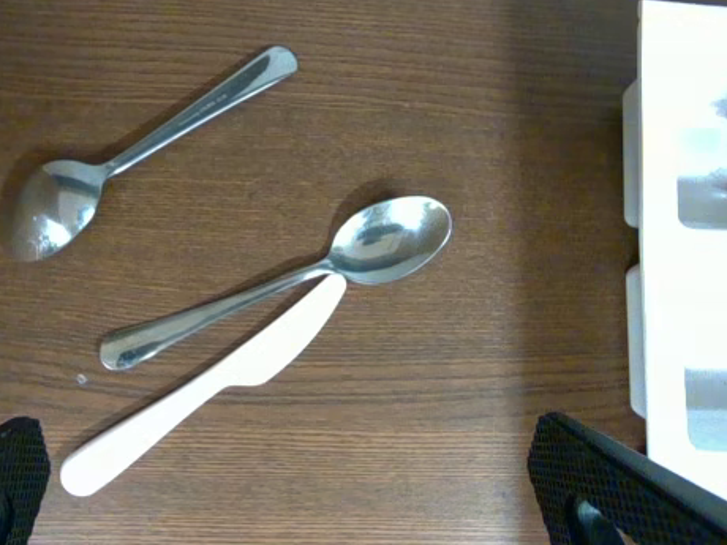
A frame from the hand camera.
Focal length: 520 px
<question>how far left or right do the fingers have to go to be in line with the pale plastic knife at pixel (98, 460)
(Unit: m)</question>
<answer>Left 0.099 m</answer>
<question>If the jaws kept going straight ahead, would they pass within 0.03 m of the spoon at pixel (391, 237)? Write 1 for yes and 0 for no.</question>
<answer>0</answer>
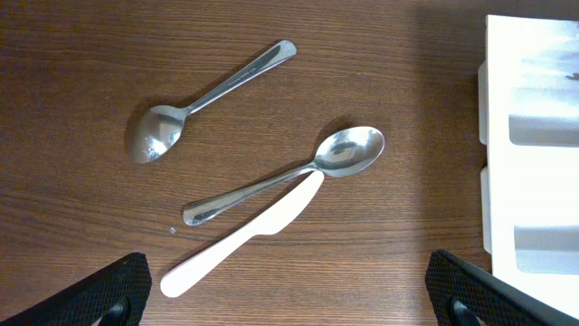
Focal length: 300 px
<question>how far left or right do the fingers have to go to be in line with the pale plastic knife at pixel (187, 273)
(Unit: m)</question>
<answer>Left 0.092 m</answer>
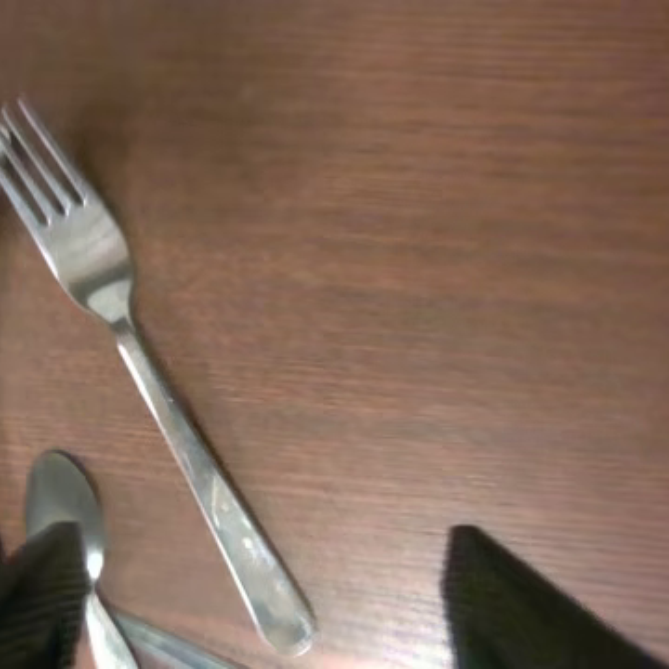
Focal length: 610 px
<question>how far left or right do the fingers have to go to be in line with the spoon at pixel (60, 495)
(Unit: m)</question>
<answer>Left 0.067 m</answer>
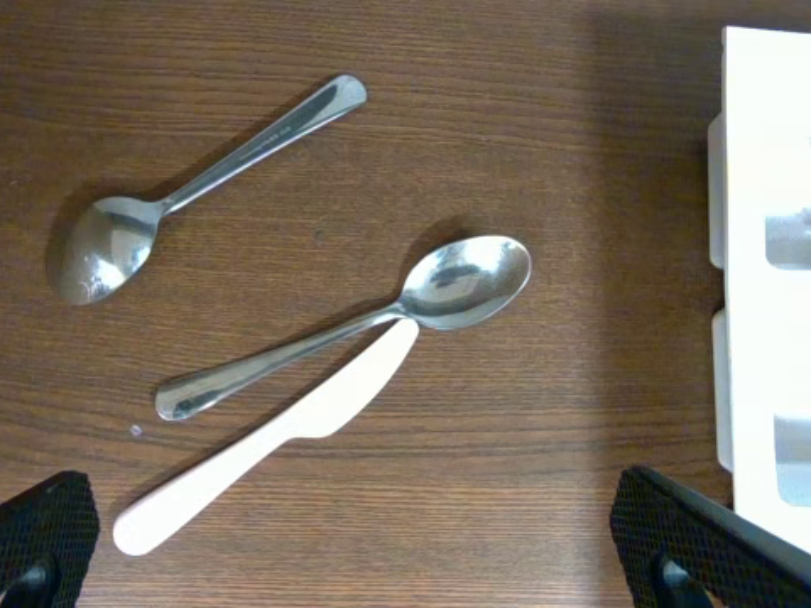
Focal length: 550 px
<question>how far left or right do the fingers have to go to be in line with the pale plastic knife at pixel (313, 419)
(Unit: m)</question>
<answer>Left 0.022 m</answer>
